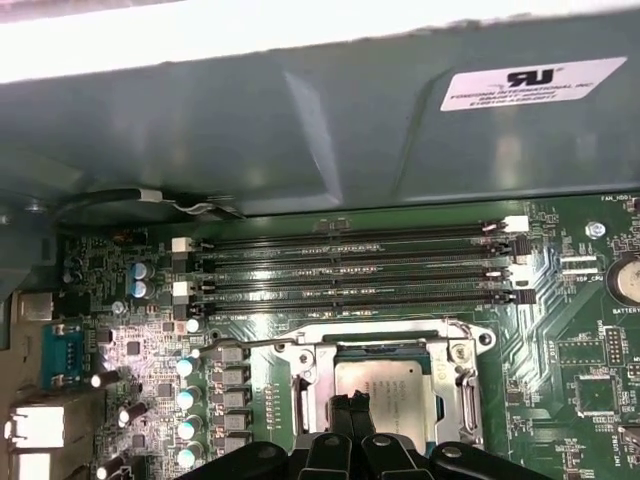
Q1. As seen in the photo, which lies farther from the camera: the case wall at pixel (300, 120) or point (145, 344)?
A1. point (145, 344)

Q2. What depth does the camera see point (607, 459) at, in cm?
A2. approx. 16.9 cm

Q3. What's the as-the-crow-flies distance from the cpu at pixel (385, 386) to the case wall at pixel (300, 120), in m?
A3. approx. 0.129 m

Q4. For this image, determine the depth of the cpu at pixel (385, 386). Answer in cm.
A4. approx. 17.4 cm

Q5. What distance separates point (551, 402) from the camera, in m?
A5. approx. 0.173 m

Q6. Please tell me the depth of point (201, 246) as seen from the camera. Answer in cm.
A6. approx. 18.7 cm

